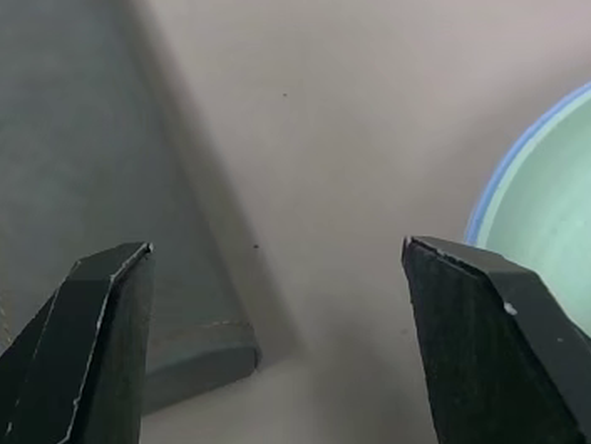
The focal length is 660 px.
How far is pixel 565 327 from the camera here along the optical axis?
6.9 centimetres

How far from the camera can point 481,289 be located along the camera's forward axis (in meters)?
0.073

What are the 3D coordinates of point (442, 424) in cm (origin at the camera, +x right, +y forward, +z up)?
(1.8, 8.4, -2.5)

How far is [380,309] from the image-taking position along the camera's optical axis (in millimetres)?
123

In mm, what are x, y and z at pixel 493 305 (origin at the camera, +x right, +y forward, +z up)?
(20, 71, -9)

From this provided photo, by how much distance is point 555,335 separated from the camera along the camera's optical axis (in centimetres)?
6.8

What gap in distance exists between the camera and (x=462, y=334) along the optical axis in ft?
0.256

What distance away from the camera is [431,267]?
0.285 feet

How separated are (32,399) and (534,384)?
4.6cm

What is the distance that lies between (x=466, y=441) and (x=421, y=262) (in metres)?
0.023

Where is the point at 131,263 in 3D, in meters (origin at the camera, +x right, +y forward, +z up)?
(-0.020, 0.077, -0.005)

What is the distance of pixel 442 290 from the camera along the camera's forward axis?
84mm

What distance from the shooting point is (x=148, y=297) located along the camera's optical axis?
8.8 cm

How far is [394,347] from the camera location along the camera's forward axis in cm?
11.5
